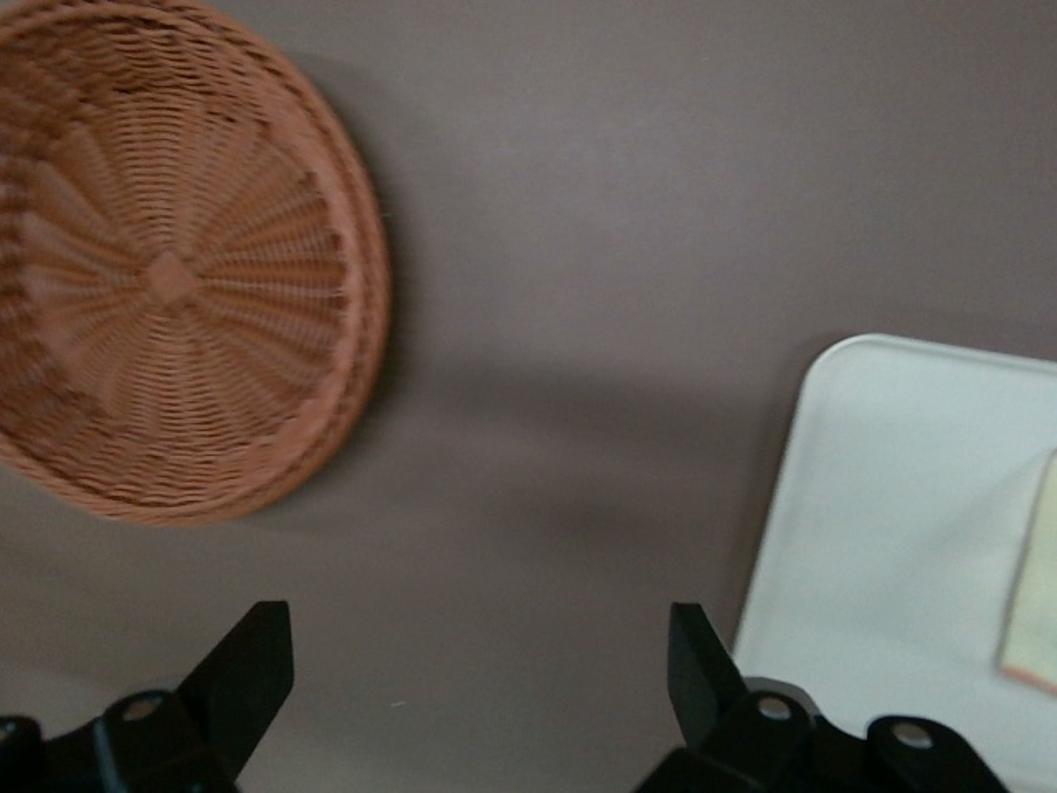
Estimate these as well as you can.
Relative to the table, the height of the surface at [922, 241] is 0 in.
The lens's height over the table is 15 in.
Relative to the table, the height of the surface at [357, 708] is 0 in.
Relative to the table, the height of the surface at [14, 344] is 1 in.
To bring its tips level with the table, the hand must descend 9 in.
